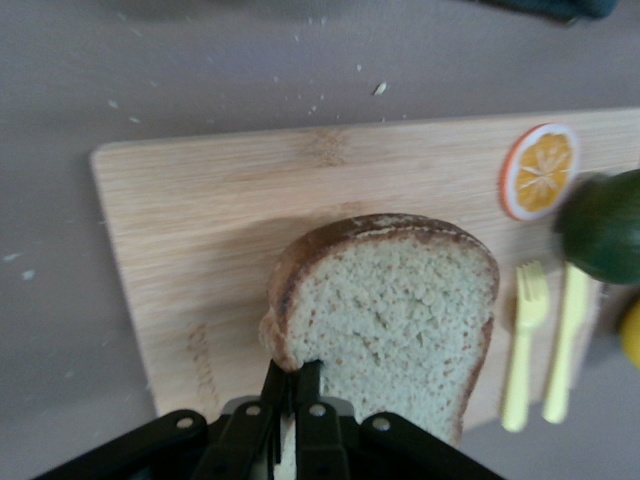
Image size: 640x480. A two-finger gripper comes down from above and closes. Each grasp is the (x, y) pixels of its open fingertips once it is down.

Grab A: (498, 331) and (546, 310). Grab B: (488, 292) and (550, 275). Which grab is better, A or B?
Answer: A

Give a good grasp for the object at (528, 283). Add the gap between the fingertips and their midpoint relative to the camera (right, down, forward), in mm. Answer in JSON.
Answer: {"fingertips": [[493, 313], [553, 296]], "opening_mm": 54, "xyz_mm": [141, 44, 268]}

